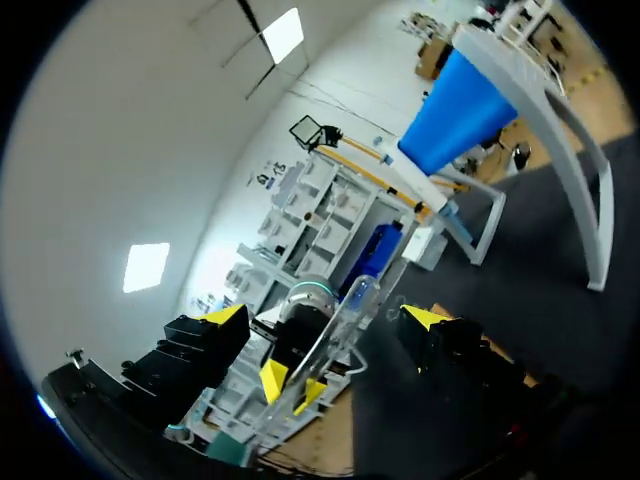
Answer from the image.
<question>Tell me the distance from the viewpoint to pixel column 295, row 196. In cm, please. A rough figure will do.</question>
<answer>195</answer>
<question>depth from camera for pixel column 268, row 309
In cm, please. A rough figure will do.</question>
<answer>238</answer>
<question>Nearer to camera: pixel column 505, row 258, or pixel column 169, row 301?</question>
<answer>pixel column 505, row 258</answer>
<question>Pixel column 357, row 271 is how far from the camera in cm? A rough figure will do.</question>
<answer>223</answer>
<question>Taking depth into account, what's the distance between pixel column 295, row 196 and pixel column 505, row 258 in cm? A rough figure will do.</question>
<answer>182</answer>
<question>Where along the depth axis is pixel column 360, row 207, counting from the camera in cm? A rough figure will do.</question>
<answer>187</answer>
